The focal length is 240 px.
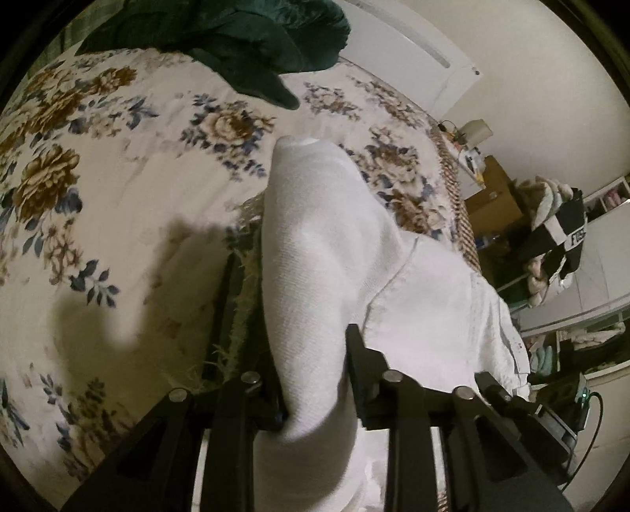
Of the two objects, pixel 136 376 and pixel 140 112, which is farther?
pixel 140 112

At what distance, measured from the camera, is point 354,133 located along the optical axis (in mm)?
568

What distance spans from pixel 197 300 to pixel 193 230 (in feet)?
0.305

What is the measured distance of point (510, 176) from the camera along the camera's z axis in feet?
4.628

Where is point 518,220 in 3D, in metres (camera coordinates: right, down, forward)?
(1.452, -0.327, 1.252)

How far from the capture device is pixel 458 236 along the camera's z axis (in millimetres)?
633

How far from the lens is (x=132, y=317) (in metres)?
0.217

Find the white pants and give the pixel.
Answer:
(331,252)

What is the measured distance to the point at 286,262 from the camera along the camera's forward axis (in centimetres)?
10.4

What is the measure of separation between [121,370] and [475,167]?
68.37 inches

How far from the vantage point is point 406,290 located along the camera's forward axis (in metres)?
0.149

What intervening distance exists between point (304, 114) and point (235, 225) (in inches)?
14.35

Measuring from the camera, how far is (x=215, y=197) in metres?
0.318

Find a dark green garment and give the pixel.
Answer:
(236,39)

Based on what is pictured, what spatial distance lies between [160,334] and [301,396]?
0.759ft

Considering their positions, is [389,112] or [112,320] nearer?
[112,320]

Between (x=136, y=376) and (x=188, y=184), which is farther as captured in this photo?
(x=188, y=184)

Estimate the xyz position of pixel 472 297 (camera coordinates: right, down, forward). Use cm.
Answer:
(14.3, 2.8, 18.6)

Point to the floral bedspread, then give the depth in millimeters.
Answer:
[118, 205], 239 millimeters

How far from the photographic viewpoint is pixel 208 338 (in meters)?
0.255
